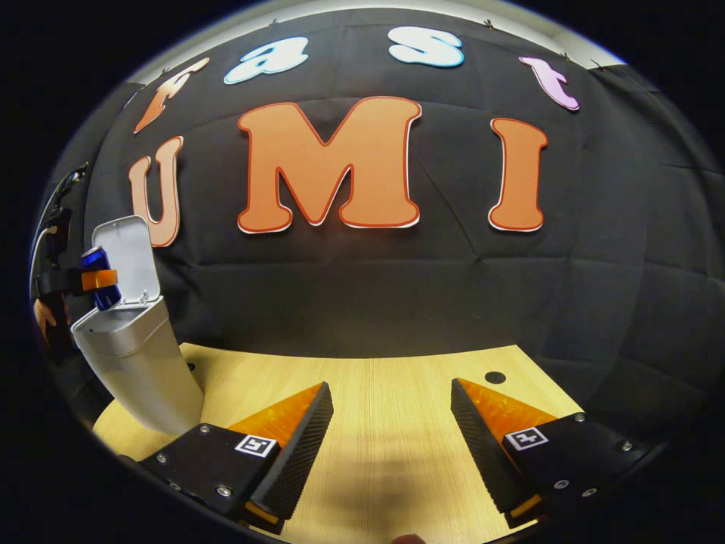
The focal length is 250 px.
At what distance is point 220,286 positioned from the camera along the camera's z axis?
0.52 meters

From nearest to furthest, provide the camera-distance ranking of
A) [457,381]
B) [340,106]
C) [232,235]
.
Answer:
[457,381] < [340,106] < [232,235]

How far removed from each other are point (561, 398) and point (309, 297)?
670 millimetres

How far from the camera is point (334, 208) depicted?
0.45 meters

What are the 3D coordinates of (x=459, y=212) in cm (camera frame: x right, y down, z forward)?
(19.9, -14.1, 45.7)

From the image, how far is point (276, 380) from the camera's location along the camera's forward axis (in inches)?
20.29

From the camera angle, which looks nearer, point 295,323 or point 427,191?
point 427,191

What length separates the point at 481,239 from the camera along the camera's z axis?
1.566 ft

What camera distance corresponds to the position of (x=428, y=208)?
0.45 m

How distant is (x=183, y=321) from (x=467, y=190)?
2.800 ft

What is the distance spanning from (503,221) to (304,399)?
52.8 cm

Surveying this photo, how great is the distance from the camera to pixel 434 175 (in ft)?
1.41

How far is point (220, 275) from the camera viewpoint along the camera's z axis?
1.657ft

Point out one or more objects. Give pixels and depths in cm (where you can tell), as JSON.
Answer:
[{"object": "wooden desktop", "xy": [381, 393], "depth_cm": 47.9}, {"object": "open lid", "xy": [134, 260]}]

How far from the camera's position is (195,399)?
0.36m

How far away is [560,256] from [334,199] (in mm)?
597

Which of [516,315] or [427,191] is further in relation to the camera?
[516,315]

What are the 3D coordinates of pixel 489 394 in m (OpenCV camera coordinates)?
(0.070, 0.078, 0.105)
